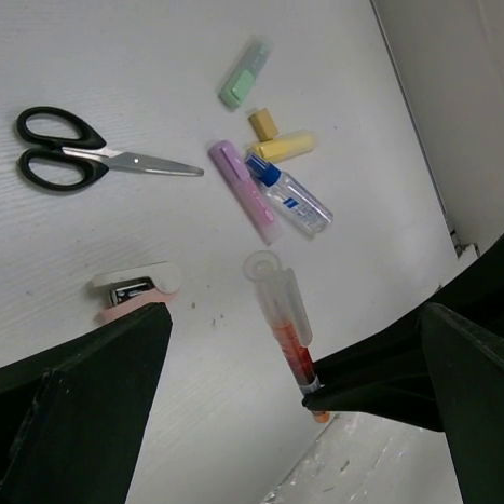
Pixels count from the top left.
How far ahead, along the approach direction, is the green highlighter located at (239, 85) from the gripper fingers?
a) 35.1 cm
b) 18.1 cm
a
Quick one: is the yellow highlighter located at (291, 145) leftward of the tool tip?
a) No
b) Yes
b
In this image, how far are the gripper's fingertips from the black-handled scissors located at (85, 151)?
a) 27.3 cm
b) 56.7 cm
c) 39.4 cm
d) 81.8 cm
a
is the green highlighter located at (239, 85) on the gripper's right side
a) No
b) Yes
a
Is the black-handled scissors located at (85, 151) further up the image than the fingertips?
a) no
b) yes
b
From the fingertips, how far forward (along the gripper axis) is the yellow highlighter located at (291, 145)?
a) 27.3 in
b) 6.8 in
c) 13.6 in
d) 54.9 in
c
